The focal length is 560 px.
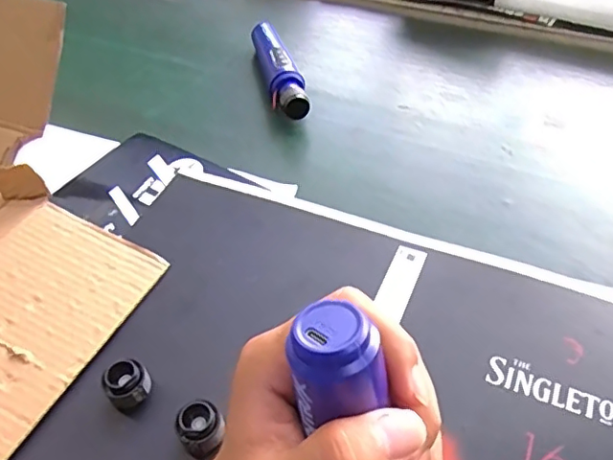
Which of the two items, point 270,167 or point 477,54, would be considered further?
point 477,54

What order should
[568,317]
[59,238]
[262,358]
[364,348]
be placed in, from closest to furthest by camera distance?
[364,348]
[262,358]
[568,317]
[59,238]

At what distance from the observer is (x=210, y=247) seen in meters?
0.46

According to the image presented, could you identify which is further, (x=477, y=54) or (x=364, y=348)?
(x=477, y=54)

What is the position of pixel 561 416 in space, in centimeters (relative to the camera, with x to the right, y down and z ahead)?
(16.4, 12.0, 36.0)

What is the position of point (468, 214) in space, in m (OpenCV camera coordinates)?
(0.144, -0.014, 0.496)

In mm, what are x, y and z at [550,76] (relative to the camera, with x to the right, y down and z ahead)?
(281, -177, 646)

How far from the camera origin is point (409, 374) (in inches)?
7.87

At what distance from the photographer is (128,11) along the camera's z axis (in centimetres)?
81.2

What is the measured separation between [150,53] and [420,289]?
516mm

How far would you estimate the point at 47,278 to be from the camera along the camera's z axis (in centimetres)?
44.0

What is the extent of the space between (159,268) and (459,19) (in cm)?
53.1

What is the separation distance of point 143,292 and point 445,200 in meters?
0.28

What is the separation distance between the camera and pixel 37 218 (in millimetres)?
474

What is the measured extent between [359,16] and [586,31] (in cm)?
29.0

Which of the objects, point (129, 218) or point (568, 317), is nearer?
point (568, 317)

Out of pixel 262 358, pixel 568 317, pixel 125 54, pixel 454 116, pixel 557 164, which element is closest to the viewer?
pixel 262 358

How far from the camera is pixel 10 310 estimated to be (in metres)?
0.42

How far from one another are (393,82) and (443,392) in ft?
1.31

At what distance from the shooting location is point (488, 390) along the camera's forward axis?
0.38 meters

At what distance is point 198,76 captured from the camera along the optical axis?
65.5 cm

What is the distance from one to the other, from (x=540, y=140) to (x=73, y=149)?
1.562 feet

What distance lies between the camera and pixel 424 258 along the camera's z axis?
45.4cm
